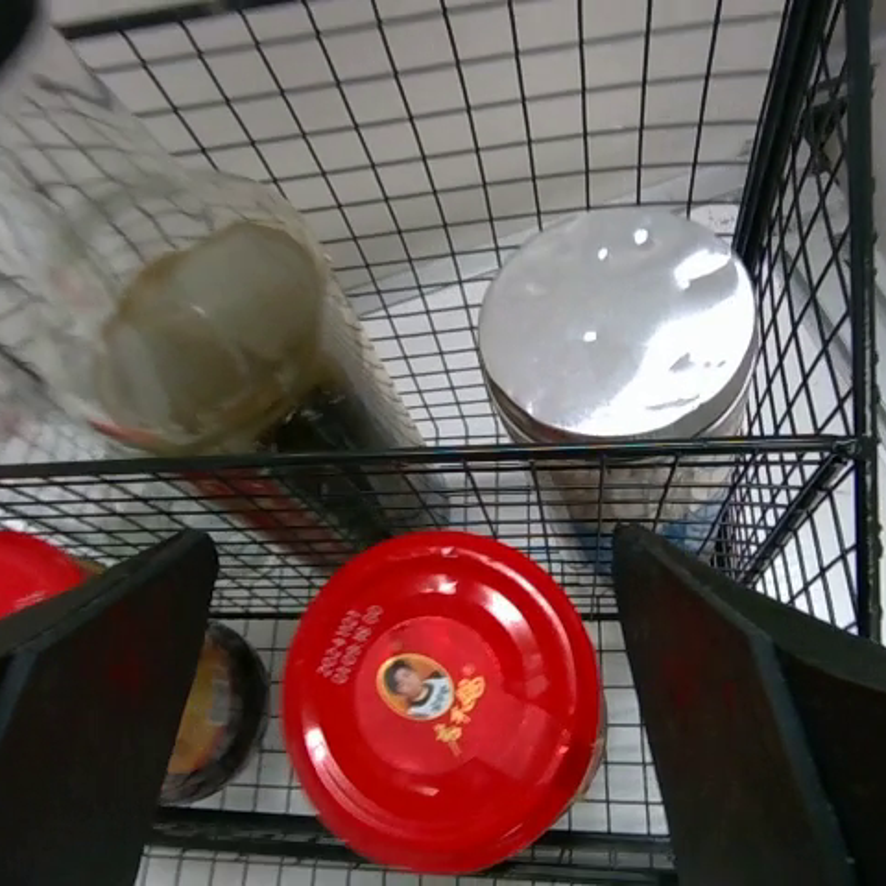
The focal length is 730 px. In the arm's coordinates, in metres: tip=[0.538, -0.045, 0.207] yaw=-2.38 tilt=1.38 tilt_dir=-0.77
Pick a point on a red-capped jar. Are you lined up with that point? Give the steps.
Red-capped jar: pixel (443, 696)
Spot straight below the gripper: (419, 554)
Offset right in the image: about 0.004 m
Offset up in the image: about -0.029 m
Image right, in the arm's axes = (cos(yaw), sin(yaw)) = (cos(-2.38), sin(-2.38)) = (-0.724, -0.690)
Image up, in the arm's axes = (-sin(yaw), cos(yaw)) = (0.690, -0.724)
Move = offset right * image right + offset up * image up = 0.004 * (-0.724, -0.690) + (-0.029) * (0.690, -0.724) = (-0.023, 0.018) m
New position = tip + move = (0.538, -0.045) + (-0.023, 0.018) = (0.515, -0.027) m
Distance to move = sqrt((-0.023)^2 + 0.018^2) = 0.029 m
Lined up (within 0.02 m)? 0.029 >= 0.02, so no
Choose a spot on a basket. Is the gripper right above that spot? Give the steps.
Basket: pixel (654, 449)
Spot straight below the gripper: (419, 554)
Offset right in the image: about 0.048 m
Offset up in the image: about 0.008 m
Image right, in the arm's axes = (cos(yaw), sin(yaw)) = (cos(-2.38), sin(-2.38)) = (-0.724, -0.690)
Image up, in the arm's axes = (-sin(yaw), cos(yaw)) = (0.690, -0.724)
Move = offset right * image right + offset up * image up = 0.048 * (-0.724, -0.690) + 0.008 * (0.690, -0.724) = (-0.029, -0.039) m
New position = tip + move = (0.538, -0.045) + (-0.029, -0.039) = (0.509, -0.084) m
Distance to move = sqrt((-0.029)^2 + (-0.039)^2) = 0.049 m
Lined up (within 0.02 m)? 0.049 >= 0.02, so no
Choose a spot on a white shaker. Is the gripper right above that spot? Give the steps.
White shaker: pixel (617, 322)
Spot straight below the gripper: (419, 554)
Offset right in the image: about 0.045 m
Offset up in the image: about 0.040 m
Image right, in the arm's axes = (cos(yaw), sin(yaw)) = (cos(-2.38), sin(-2.38)) = (-0.724, -0.690)
Image up, in the arm's axes = (-sin(yaw), cos(yaw)) = (0.690, -0.724)
Move = offset right * image right + offset up * image up = 0.045 * (-0.724, -0.690) + 0.040 * (0.690, -0.724) = (-0.005, -0.060) m
New position = tip + move = (0.538, -0.045) + (-0.005, -0.060) = (0.533, -0.105) m
Distance to move = sqrt((-0.005)^2 + (-0.060)^2) = 0.060 m
Lined up (within 0.02 m)? 0.060 >= 0.02, so no
